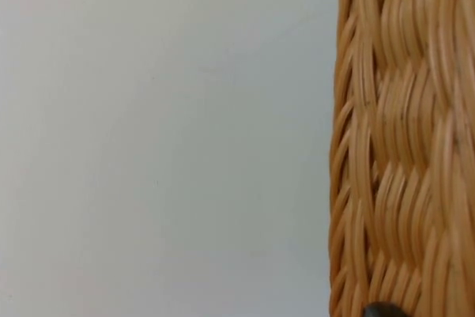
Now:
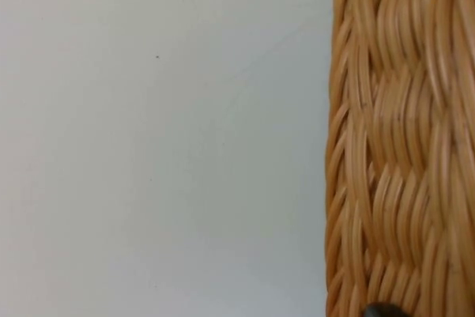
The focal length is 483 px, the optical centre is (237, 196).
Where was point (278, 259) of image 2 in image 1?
[285, 178]
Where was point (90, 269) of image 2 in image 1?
[97, 166]
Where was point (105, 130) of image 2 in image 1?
[115, 38]
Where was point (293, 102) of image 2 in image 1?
[303, 25]
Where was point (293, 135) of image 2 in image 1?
[302, 57]
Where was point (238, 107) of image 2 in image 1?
[245, 27]
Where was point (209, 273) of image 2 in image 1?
[213, 183]
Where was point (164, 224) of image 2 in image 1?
[169, 132]
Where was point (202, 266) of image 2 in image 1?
[206, 175]
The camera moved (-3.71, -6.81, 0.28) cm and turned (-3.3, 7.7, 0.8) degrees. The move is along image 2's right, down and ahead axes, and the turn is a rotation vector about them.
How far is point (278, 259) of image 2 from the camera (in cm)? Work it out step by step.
Same point in image 1: (285, 178)
Lens distortion: small
With the camera's turn undone = (285, 178) rotated by (3.3, -7.7, -0.8) degrees = (220, 150)
Parallax in y = 150 - 259 = -109 px
Pixels from centre = 150 - 196 = -46 px
Depth = (focal length · move down - pixels from centre · move ahead) / parallax = (483 · (-6.81) - (-46) · 0.28) / (-109) = (-3289.23 - (-12.88)) / (-109) = -3276.35 / (-109) = 30.1 cm
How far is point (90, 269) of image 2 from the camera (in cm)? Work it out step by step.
Same point in image 1: (97, 166)
Lens distortion: small
With the camera's turn undone = (97, 166) rotated by (3.3, -7.7, -0.8) degrees = (22, 138)
Parallax in y = 138 - 269 = -131 px
Pixels from centre = 138 - 196 = -58 px
Depth = (focal length · move down - pixels from centre · move ahead) / parallax = (483 · (-6.81) - (-58) · 0.28) / (-131) = (-3289.23 - (-16.24)) / (-131) = -3272.99 / (-131) = 25.0 cm
